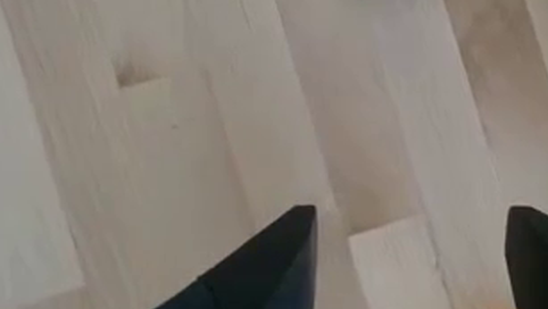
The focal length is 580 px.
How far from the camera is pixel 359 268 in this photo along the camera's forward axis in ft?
1.066

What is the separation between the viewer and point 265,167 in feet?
1.067

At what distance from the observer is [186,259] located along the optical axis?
0.329m

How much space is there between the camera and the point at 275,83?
0.324 m

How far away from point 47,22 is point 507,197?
274 millimetres

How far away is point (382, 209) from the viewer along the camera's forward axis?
323 millimetres

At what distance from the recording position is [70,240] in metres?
0.331

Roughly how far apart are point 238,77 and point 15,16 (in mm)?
123

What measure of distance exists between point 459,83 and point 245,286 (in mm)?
276

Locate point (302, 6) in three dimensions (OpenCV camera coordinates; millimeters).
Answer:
(17, -83, 322)

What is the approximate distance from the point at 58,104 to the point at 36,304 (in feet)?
0.355

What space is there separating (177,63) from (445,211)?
17.2 cm

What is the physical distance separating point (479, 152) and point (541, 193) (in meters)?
0.045

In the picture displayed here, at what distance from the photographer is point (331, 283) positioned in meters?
0.326

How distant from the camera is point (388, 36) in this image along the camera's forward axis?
0.320 meters

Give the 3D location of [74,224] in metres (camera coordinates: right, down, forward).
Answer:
(-0.106, 0.037, 0.331)

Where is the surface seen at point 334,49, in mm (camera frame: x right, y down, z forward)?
(35, -60, 322)

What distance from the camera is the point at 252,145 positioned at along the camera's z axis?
0.325 metres
